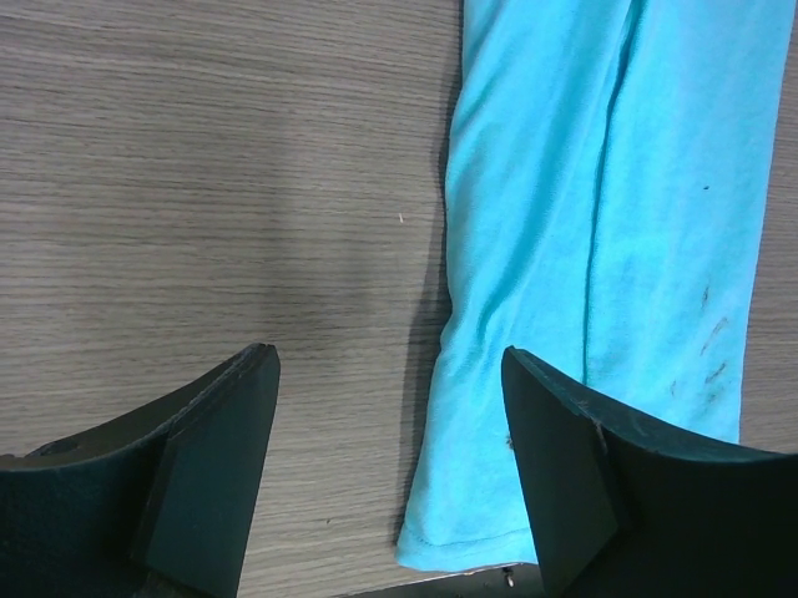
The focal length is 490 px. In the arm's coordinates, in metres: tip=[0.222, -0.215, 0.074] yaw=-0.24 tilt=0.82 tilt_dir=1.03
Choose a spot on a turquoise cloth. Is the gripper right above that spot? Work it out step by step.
Turquoise cloth: pixel (614, 125)
Going straight down, the gripper lands at: (346, 330)
Error right in the picture ≈ 0.121 m
Error up in the picture ≈ 0.090 m
Picture right, in the arm's axes = (cos(yaw), sin(yaw)) = (cos(-0.24), sin(-0.24)) = (0.971, -0.238)
Picture up, in the arm's axes = (-sin(yaw), cos(yaw)) = (0.238, 0.971)
Move = error right × picture right + error up × picture up = 0.121 × (0.971, -0.238) + 0.090 × (0.238, 0.971) = (0.139, 0.059) m
New position = tip + move = (0.222, -0.215) + (0.139, 0.059) = (0.361, -0.156) m
Distance to move = √(0.139² + 0.059²) = 0.151 m
Lined up (within 0.02 m)? 0.151 ≥ 0.02, so no
